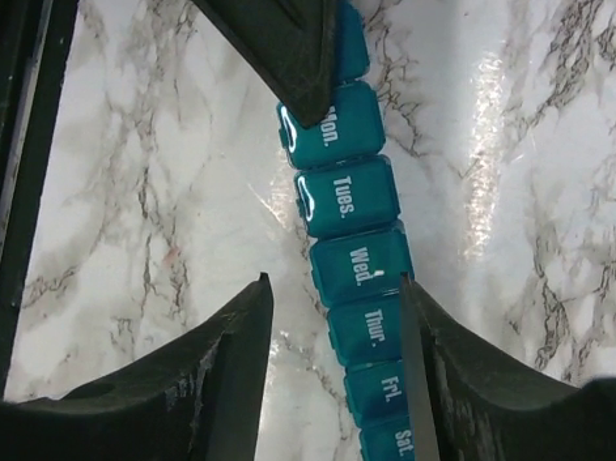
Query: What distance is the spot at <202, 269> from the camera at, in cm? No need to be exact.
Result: ~30 cm.
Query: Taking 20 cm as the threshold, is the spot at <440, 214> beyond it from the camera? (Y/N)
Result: Y.
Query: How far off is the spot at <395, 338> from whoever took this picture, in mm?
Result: ~192 mm.
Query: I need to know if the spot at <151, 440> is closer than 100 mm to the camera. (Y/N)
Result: Y.
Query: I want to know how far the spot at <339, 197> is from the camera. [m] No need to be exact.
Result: ~0.20 m.
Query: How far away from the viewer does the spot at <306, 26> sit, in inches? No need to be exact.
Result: ~7 in.
